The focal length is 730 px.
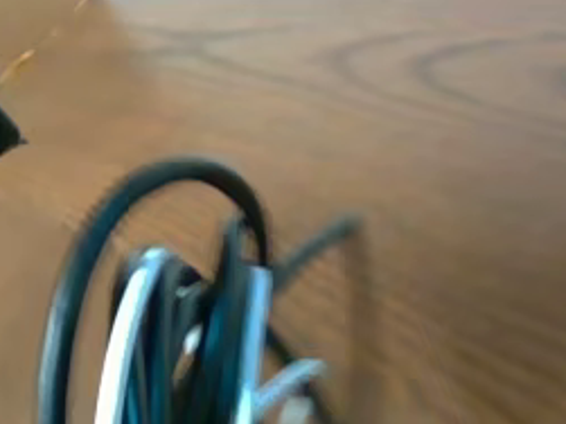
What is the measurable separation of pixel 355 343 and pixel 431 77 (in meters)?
0.238

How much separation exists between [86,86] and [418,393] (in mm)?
589

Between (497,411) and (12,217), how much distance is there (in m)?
0.516

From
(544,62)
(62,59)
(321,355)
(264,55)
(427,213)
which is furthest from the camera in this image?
(62,59)

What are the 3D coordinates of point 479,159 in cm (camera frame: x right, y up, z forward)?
(12.1, 3.3, 51.4)

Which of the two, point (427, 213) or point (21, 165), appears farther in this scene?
point (21, 165)

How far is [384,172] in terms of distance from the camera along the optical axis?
54.2cm

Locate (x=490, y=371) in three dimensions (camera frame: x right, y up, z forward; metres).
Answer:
(0.104, -0.083, 0.404)

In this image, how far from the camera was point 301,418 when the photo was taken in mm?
425

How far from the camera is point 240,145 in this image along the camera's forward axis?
63.6 cm

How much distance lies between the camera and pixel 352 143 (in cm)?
57.7

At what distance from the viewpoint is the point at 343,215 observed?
0.529 metres

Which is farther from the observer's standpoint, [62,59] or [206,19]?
[62,59]

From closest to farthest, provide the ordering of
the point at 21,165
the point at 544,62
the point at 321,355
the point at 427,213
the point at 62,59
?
the point at 321,355
the point at 427,213
the point at 544,62
the point at 21,165
the point at 62,59

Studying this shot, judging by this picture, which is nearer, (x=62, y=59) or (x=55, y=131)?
(x=55, y=131)

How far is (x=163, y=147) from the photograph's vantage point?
2.253 feet

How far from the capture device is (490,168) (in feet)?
1.657

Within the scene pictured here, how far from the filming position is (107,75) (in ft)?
2.771

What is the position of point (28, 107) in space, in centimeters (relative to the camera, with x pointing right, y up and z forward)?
(-31.7, 13.3, 88.5)

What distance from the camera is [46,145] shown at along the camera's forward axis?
79.2cm

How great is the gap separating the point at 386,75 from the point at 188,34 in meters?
0.286

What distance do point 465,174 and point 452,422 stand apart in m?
0.178
